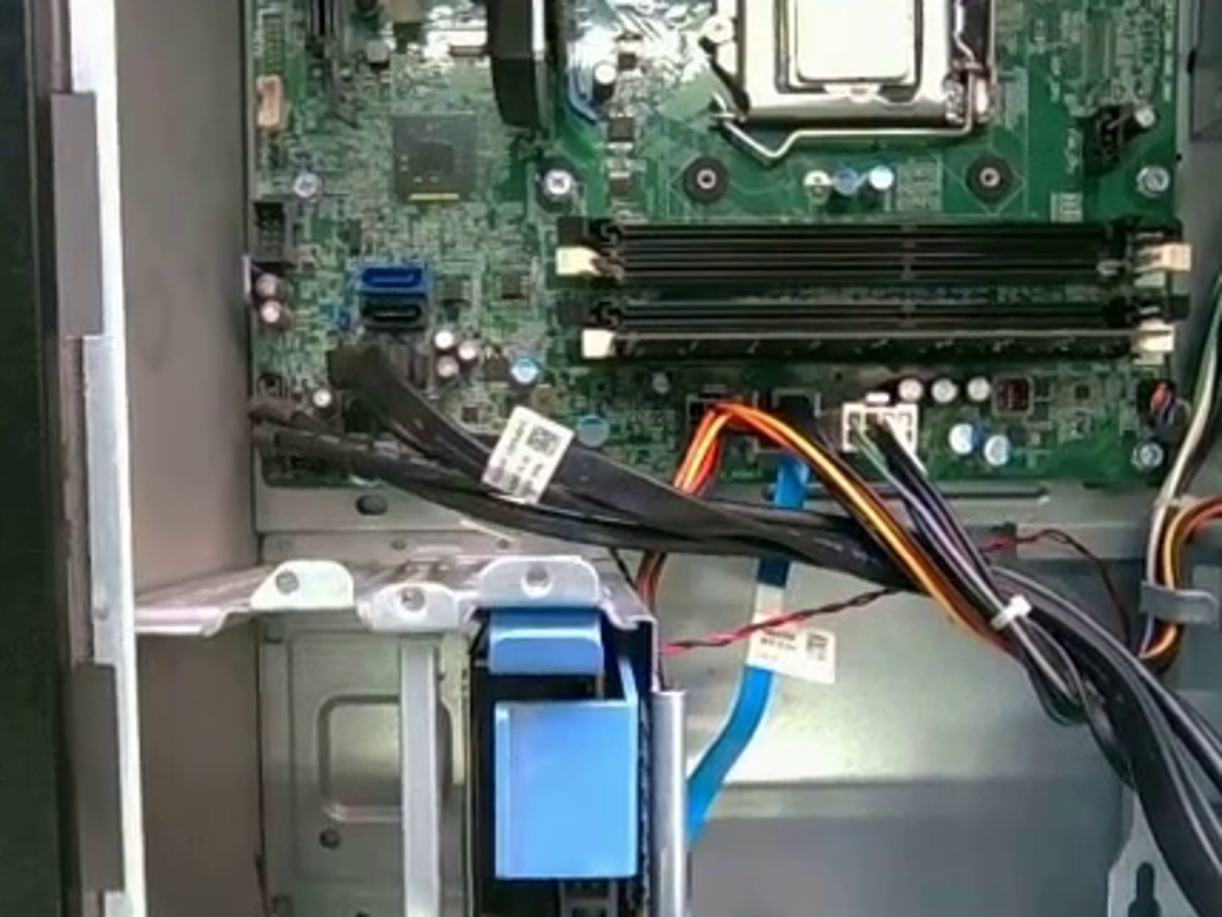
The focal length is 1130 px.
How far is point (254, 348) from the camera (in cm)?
29.6
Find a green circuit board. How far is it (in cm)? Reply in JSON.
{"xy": [388, 158], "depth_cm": 29.5}
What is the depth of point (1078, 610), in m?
0.25
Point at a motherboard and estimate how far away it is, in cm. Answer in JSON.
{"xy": [636, 149], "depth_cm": 29.5}
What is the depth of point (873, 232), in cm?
29.0
